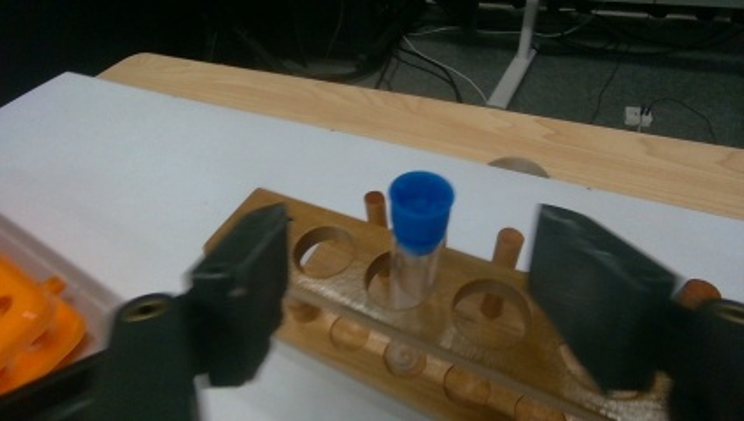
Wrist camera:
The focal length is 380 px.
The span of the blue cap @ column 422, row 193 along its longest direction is 0.021 meters.
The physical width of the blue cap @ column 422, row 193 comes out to 0.013 meters.
